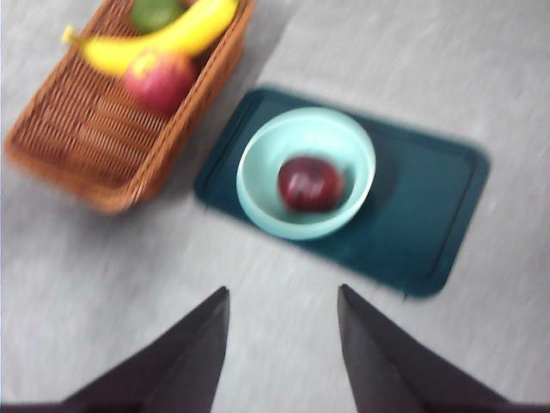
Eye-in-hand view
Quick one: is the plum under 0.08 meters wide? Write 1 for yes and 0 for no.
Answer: 1
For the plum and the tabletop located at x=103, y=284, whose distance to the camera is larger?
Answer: the tabletop
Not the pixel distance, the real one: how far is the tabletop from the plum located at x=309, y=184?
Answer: 0.241 meters
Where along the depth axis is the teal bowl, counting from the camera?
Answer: 0.361 meters
